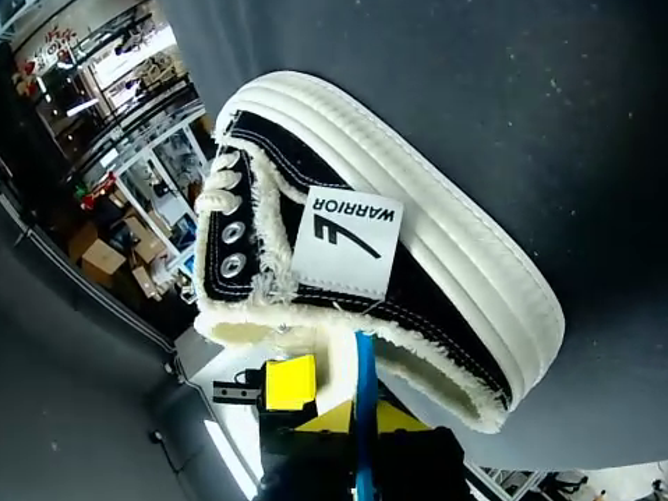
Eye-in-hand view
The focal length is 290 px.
[request] What's the z-distance of the point at (512, 279) from the camera?
[reply] 3.4 in
[request] What's the z-distance of the point at (200, 412) from the camera?
[reply] 117.1 in
[request] What's the z-distance of the point at (119, 204) from the camera?
[reply] 80.7 in
[request] What's the z-distance of the point at (593, 267) from the camera?
[reply] 2.7 in
